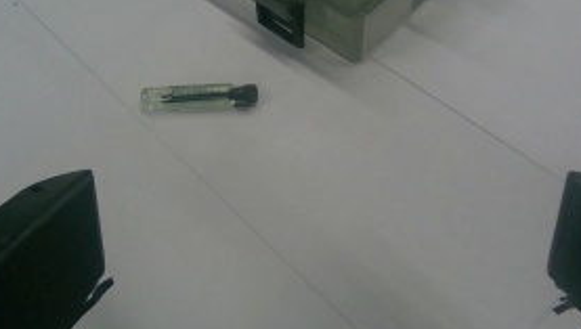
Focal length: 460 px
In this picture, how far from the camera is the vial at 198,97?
20.1 centimetres.

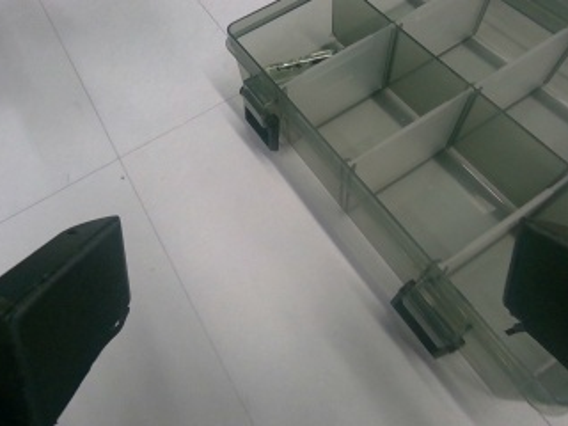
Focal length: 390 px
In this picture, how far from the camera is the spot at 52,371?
6.2 centimetres.

